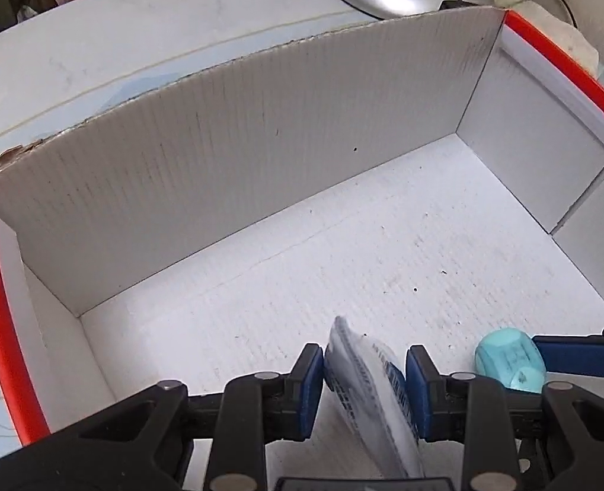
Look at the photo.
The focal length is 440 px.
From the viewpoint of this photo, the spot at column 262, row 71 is 168 mm away.
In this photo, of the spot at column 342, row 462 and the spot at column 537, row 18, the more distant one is the spot at column 537, row 18.
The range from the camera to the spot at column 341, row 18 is 371 mm.
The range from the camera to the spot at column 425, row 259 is 243 mm.
